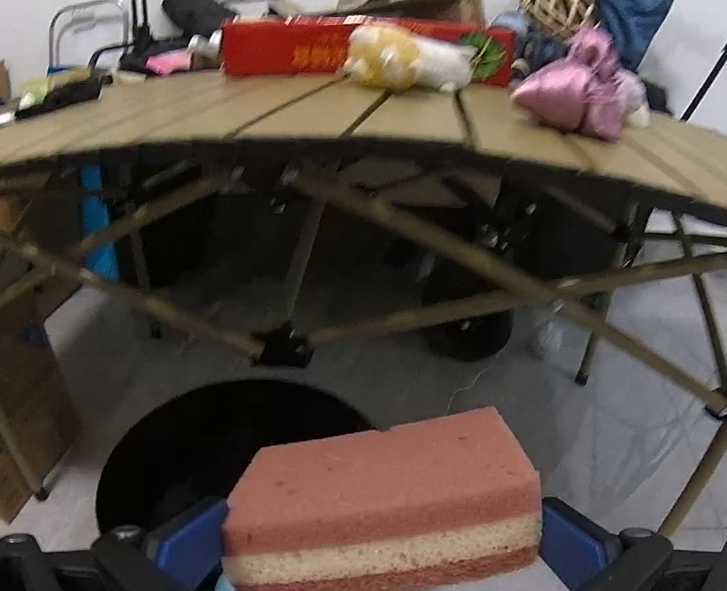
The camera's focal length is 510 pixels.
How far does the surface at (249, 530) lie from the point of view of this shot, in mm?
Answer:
112 mm
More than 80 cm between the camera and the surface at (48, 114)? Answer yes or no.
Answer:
no
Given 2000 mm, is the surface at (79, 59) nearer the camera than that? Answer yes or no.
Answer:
yes
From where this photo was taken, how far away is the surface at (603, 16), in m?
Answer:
0.909 m
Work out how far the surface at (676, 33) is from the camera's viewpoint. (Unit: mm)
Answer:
1050 mm
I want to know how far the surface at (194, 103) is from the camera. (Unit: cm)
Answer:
38.0 cm
